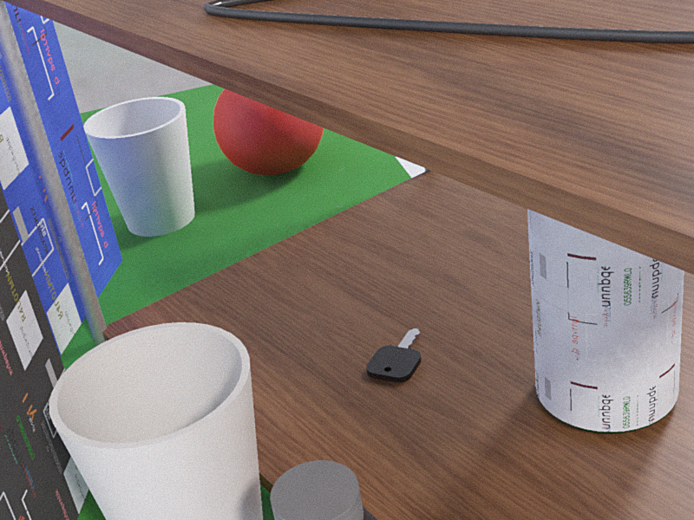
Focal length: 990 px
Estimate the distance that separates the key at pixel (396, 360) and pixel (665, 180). I get 31.3 cm.
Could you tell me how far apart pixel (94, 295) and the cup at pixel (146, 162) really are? Around 12.5 cm.
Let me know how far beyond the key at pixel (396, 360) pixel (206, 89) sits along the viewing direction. by 43.4 cm
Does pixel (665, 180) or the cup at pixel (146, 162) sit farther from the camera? The cup at pixel (146, 162) is the more distant one.
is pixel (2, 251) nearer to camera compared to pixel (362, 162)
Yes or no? Yes.
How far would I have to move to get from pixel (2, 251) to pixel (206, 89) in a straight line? Roughly 56.4 cm.
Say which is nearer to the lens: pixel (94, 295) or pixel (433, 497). Should be pixel (433, 497).
